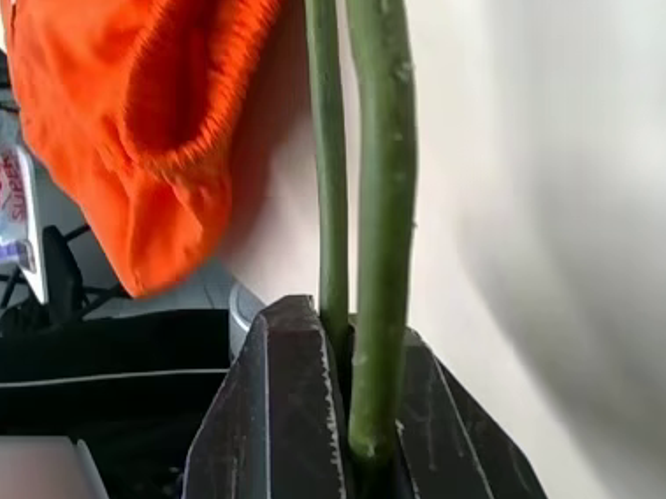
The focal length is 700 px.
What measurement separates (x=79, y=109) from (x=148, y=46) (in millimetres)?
71

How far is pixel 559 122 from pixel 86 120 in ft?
0.522

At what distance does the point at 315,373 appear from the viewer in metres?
0.070

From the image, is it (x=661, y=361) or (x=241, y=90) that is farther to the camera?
(x=241, y=90)

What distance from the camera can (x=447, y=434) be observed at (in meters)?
0.066

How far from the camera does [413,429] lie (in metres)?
0.066

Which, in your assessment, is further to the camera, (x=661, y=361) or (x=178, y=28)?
(x=178, y=28)

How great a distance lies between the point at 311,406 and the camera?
2.58 inches

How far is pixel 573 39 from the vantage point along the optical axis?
10.6 centimetres

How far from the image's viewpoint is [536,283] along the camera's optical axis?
0.389 ft

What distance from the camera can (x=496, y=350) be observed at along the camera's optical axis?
12.9 cm

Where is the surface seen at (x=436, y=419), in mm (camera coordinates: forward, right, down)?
(68, 10, 17)

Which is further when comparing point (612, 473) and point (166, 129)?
point (166, 129)

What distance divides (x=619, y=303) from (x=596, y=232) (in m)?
0.011

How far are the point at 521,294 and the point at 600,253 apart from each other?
0.69 inches

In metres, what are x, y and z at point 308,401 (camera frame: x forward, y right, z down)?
(0.066, -0.002, 0.015)

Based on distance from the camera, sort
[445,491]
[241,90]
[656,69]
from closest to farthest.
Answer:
[445,491] < [656,69] < [241,90]

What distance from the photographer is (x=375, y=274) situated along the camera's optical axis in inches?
2.39

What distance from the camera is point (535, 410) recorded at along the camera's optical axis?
123mm

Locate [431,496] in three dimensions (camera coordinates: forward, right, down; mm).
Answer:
(60, 9, 21)

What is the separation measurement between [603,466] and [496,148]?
0.055 metres

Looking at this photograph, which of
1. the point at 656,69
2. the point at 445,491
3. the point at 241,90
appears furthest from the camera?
the point at 241,90

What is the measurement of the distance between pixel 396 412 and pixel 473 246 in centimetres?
6.9
